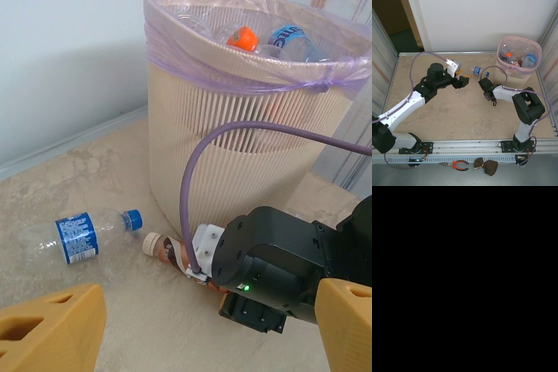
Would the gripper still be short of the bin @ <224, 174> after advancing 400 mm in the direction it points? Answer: Nope
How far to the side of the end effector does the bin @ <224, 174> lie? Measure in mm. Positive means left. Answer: -20
